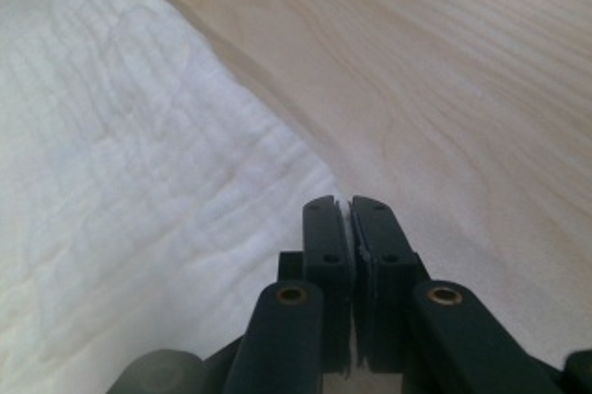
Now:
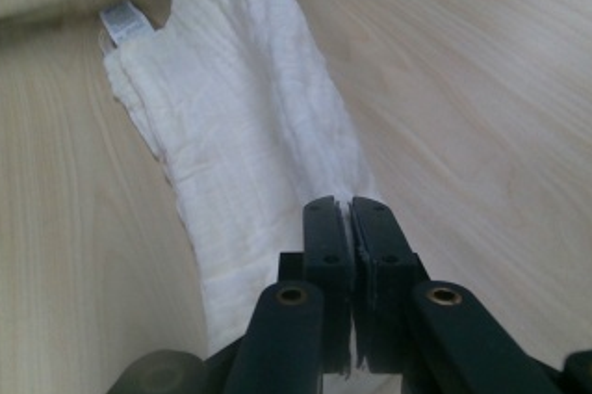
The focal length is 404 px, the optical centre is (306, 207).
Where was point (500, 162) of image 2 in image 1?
[373, 110]
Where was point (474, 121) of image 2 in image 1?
[344, 59]
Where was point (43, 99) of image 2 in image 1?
out of view
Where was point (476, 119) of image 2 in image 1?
[346, 56]
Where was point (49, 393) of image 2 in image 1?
out of view
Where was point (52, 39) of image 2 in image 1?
out of view
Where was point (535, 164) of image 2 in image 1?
[419, 106]
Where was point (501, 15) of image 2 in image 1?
out of view
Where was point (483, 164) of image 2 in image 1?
[352, 116]
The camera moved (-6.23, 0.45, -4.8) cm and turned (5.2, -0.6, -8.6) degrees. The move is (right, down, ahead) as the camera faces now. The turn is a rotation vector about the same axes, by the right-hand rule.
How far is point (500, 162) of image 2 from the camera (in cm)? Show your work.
In image 1: (373, 110)
Lens distortion: small
Corrected for the turn = (373, 110) rotated by (-5.2, 0.6, 8.6) degrees = (387, 159)
Shift in x = 387 - 500 = -113 px
Pixels from centre = 387 - 306 = 81 px
Depth = (focal length * move right - pixels from centre * move ahead) / shift = (404 * (-6.23) - 81 * (-4.8)) / (-113) = (-2516.92 - (-388.8)) / (-113) = -2128.12 / (-113) = 18.8 cm
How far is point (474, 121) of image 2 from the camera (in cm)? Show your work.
In image 1: (344, 59)
Lens distortion: small
Corrected for the turn = (344, 59) rotated by (-5.2, 0.6, 8.6) degrees = (366, 106)
Shift in x = 366 - 474 = -108 px
Pixels from centre = 366 - 306 = 60 px
Depth = (focal length * move right - pixels from centre * move ahead) / shift = (404 * (-6.23) - 60 * (-4.8)) / (-108) = (-2516.92 - (-288)) / (-108) = -2228.92 / (-108) = 20.6 cm
